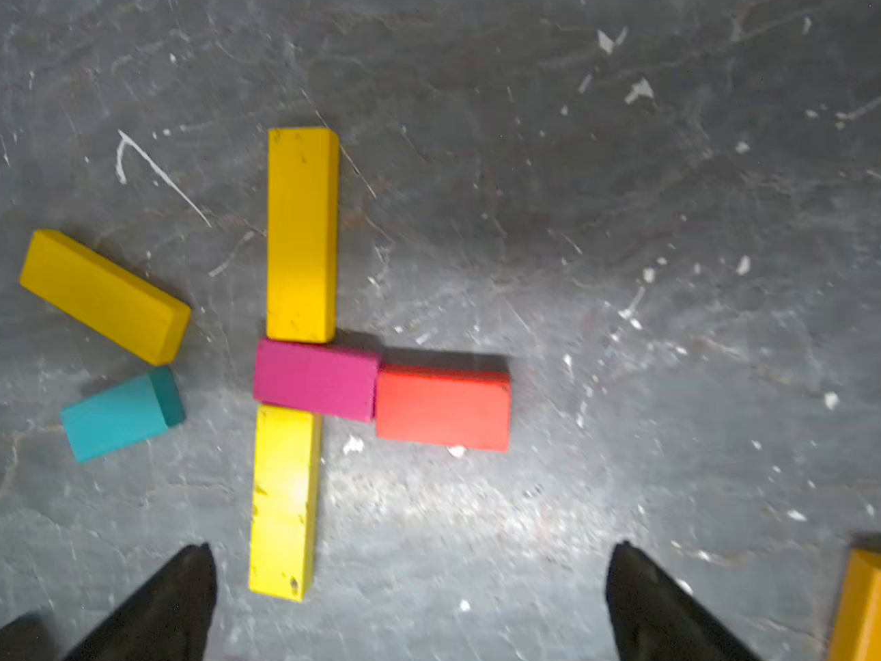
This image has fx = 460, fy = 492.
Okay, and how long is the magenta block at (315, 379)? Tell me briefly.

Looks like 5.9 cm.

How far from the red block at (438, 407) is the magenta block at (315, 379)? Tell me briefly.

Just about 5.8 cm.

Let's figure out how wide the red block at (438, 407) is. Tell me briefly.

3.1 cm

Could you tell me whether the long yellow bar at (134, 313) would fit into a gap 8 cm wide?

yes

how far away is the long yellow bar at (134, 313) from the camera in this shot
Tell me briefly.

Close to 23.2 cm.

